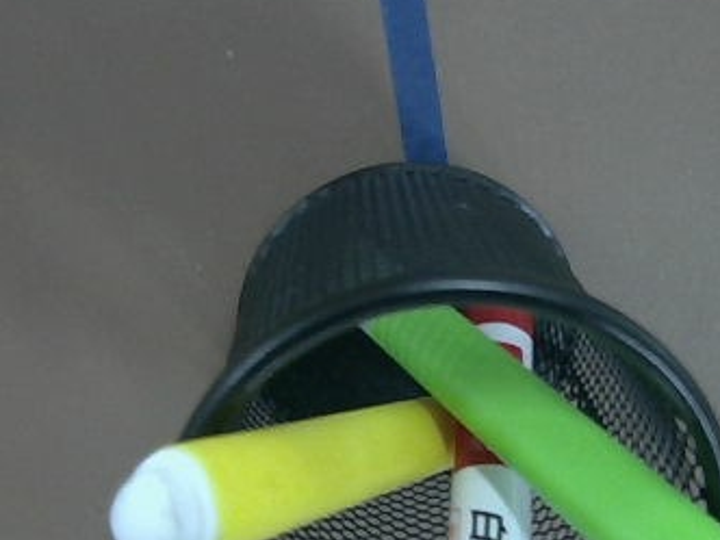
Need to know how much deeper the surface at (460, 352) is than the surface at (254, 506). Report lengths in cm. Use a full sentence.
The range offset of the surface at (460, 352) beyond the surface at (254, 506) is 4.2 cm.

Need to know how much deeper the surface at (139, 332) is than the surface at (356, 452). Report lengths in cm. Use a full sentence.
The range offset of the surface at (139, 332) beyond the surface at (356, 452) is 8.4 cm.

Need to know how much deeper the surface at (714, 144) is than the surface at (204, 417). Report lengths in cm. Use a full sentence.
The range offset of the surface at (714, 144) beyond the surface at (204, 417) is 8.7 cm.

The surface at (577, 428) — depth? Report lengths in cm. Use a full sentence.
The distance from the camera to the surface at (577, 428) comes out to 16.0 cm.

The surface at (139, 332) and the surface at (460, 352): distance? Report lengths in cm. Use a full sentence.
Between the surface at (139, 332) and the surface at (460, 352), the distance is 9.8 cm.

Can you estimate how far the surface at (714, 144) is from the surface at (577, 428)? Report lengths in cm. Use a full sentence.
The segment joining the surface at (577, 428) and the surface at (714, 144) has a length of 10.5 cm.

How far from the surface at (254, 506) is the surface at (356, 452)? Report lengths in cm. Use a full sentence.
The segment joining the surface at (356, 452) and the surface at (254, 506) has a length of 2.8 cm.

